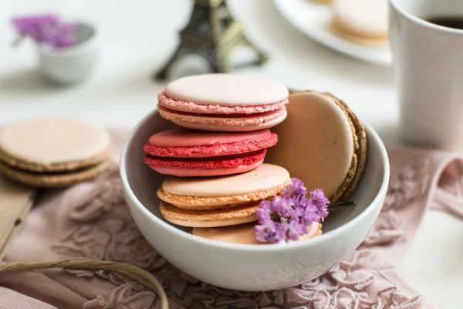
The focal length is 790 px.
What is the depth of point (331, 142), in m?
0.323
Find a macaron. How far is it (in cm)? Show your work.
Pixel: (207, 151)
Edge pixels: (145, 156), (276, 142)
Apparent size = √((276 - 145)² + (156 - 142)²) = 132 px
Physical size ≈ 5.0 cm
Distance = focal length × physical size / apparent size = 790 × 5.0 / 132 = 29.9 cm
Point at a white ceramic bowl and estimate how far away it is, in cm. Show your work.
Pixel: (250, 256)
Edge pixels: (132, 215), (363, 238)
Apparent size = √((363 - 132)² + (238 - 215)²) = 232 px
Physical size ≈ 8.4 cm
Distance = focal length × physical size / apparent size = 790 × 8.4 / 232 = 28.6 cm
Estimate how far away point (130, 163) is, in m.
0.328
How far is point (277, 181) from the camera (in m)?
0.300
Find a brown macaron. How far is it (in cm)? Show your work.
Pixel: (321, 144)
Edge pixels: (295, 92), (348, 196)
Apparent size = √((348 - 295)² + (196 - 92)²) = 117 px
Physical size ≈ 4.8 cm
Distance = focal length × physical size / apparent size = 790 × 4.8 / 117 = 32.4 cm
